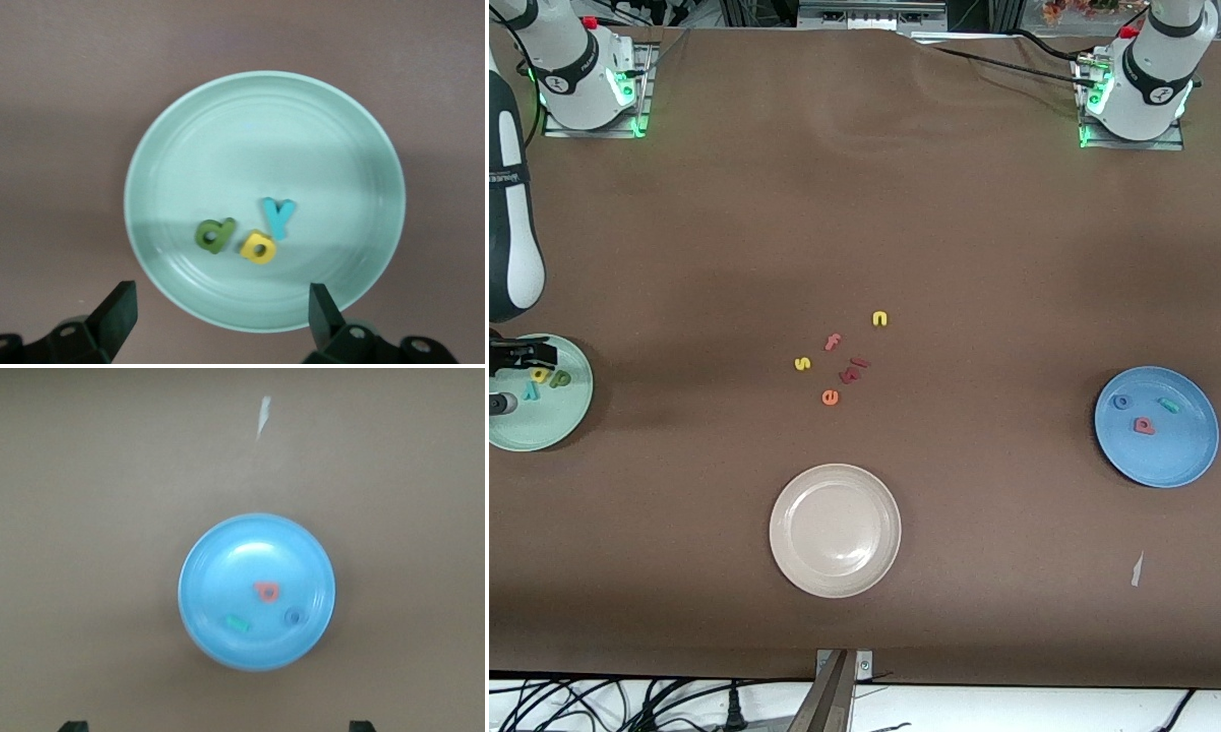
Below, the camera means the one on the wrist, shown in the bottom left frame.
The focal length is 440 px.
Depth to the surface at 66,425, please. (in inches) 22.0in
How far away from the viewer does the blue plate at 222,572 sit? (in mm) 568mm
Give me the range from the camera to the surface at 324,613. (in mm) 561mm
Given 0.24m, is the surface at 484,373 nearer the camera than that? no
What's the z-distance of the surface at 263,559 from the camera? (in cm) 57.0cm
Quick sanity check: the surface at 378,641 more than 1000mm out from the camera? no
